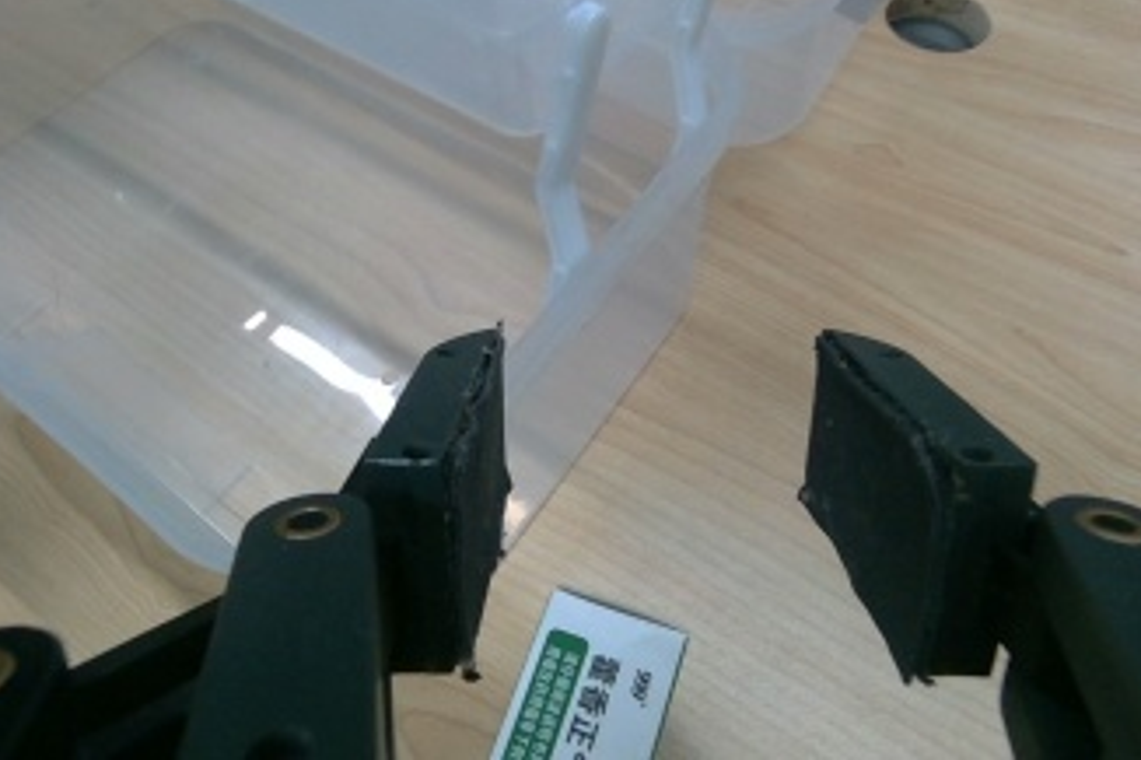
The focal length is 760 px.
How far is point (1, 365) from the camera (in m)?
0.173
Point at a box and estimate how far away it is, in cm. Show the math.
Pixel: (586, 712)
Endpoints: (522, 672), (662, 718)
Apparent size = √((662 − 522)² + (718 − 672)²) = 147 px
Real size ≈ 2.7 cm
Depth = focal length × real size ÷ apparent size = 760 × 2.7 ÷ 147 = 14.0 cm
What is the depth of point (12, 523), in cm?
25.5
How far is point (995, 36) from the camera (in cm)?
36.2
